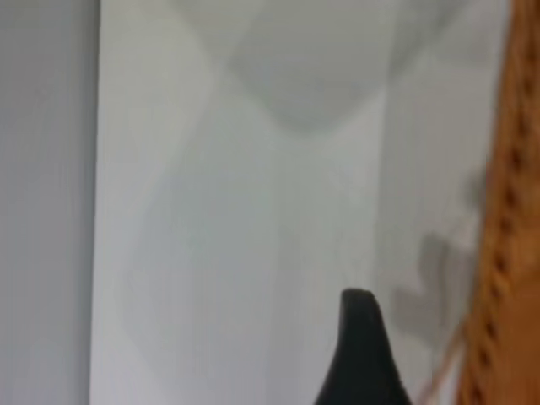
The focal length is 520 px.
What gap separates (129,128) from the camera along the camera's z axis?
37.7 cm

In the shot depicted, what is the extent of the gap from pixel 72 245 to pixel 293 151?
0.204 meters

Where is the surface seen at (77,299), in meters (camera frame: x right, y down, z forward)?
(-0.159, 0.073, 0.418)

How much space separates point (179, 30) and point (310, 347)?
22.3 cm

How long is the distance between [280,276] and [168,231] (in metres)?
0.092

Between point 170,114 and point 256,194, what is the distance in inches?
3.43

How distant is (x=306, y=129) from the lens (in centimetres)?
30.6

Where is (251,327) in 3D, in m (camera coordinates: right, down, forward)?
(-0.015, 0.077, 0.334)

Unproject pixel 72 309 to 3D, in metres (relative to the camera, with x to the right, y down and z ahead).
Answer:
(-0.162, 0.081, 0.417)

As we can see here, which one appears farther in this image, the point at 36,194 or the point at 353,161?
the point at 36,194

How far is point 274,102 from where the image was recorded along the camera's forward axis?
1.036 feet

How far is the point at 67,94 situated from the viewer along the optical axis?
0.381m

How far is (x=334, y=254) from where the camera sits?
0.306 m

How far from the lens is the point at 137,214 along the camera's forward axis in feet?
1.245

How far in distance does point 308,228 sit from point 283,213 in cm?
1.9

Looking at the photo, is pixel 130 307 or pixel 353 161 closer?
pixel 353 161

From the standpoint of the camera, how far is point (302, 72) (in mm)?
305

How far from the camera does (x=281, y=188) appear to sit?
31.9cm

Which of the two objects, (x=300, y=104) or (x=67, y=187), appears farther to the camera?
(x=67, y=187)

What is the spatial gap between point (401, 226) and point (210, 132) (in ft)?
0.460

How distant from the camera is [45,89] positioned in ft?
1.206
